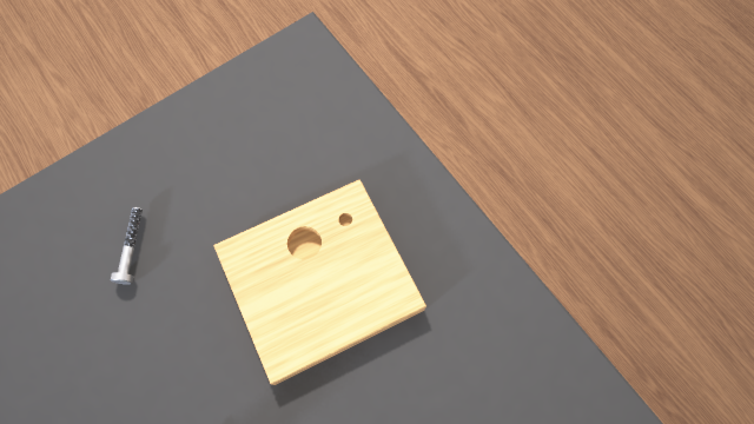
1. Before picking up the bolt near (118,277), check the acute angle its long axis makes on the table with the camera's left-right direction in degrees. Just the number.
86
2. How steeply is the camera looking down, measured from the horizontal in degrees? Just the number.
70
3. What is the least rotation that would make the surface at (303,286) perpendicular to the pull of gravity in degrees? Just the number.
0
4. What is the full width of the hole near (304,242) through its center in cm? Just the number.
2
